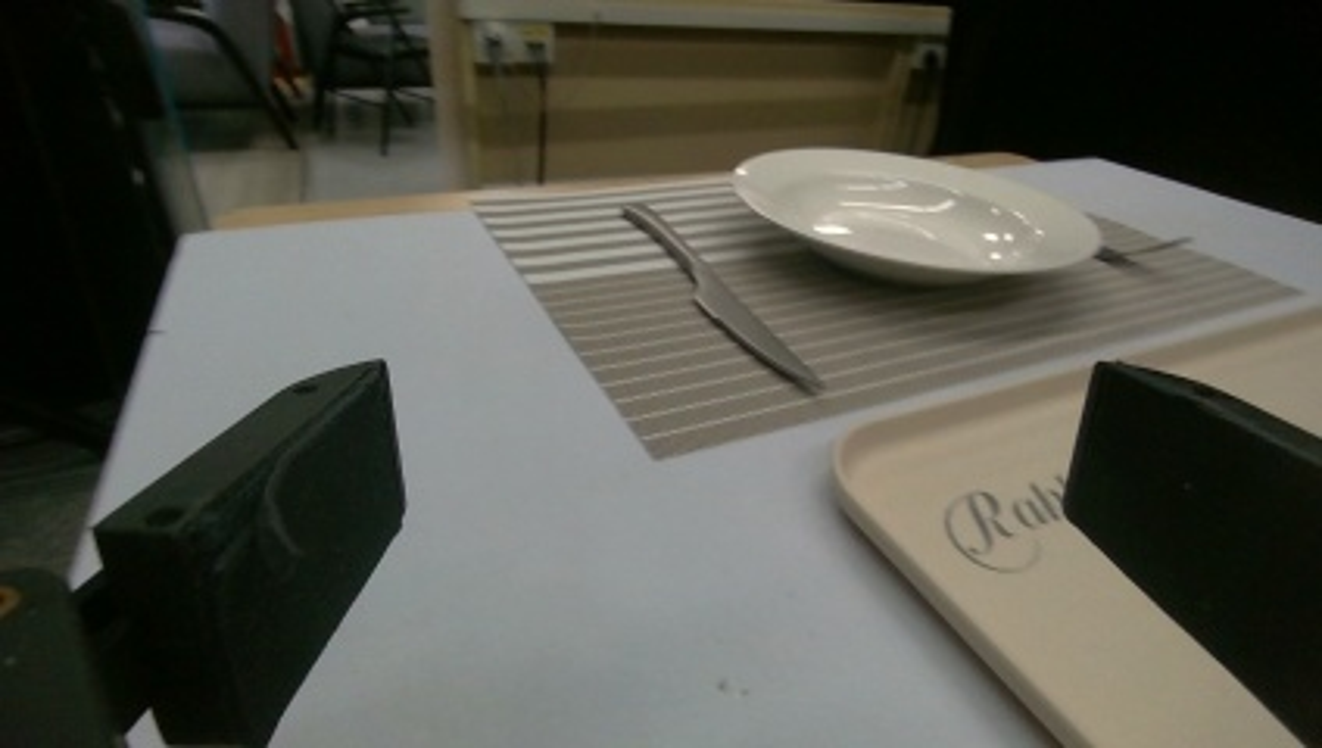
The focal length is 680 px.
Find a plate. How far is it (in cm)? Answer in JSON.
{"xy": [924, 222], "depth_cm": 45.9}
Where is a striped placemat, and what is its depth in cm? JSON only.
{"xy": [896, 341], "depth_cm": 33.1}
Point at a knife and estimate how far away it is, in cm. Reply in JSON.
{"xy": [718, 303], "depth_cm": 34.4}
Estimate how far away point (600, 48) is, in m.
1.536
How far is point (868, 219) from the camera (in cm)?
45.8
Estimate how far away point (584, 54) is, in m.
1.527
